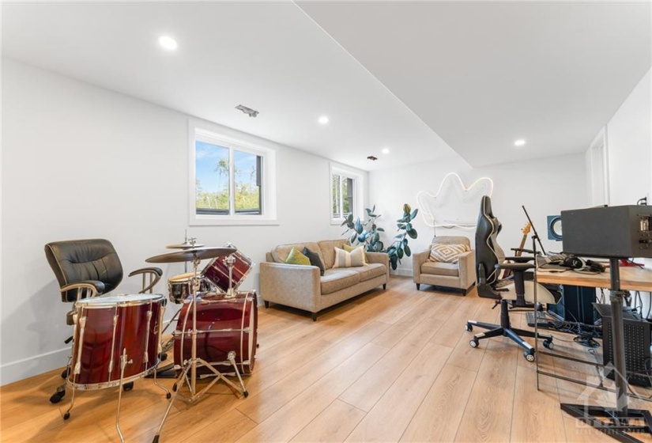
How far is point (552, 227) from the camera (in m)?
2.476
